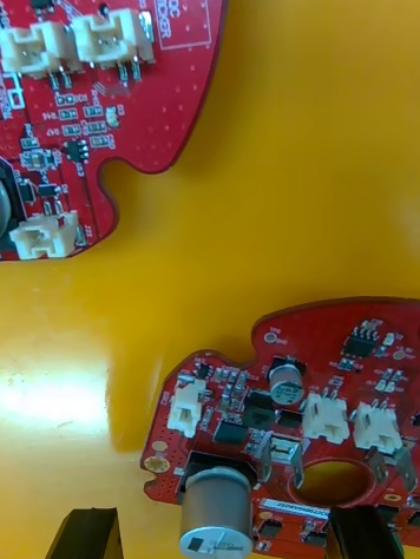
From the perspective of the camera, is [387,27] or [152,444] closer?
[387,27]

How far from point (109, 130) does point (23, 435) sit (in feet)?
0.26

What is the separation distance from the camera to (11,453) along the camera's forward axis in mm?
116

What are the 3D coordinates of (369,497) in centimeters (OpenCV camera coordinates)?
(4.0, 5.4, 11.1)

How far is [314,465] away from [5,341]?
77 mm

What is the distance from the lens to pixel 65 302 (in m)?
0.10

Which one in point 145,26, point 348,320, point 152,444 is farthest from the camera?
point 152,444

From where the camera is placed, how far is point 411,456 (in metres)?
0.10

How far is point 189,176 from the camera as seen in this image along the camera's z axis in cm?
8.7

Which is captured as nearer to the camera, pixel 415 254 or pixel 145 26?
pixel 145 26

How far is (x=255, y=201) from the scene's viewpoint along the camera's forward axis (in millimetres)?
89

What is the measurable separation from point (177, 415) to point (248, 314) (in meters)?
0.03

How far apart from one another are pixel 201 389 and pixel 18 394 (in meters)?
0.04

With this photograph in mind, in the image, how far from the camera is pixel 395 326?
0.09 metres

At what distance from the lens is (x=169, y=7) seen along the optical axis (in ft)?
0.21

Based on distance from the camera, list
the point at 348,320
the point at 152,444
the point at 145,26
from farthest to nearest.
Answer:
1. the point at 152,444
2. the point at 348,320
3. the point at 145,26

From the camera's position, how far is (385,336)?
86 mm

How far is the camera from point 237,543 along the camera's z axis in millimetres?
95

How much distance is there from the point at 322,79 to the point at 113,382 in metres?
0.08

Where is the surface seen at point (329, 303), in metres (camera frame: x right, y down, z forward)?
(0.022, 0.005, 0.085)

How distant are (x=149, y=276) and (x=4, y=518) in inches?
3.34

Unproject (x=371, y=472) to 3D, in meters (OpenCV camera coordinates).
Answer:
(0.038, 0.046, 0.107)
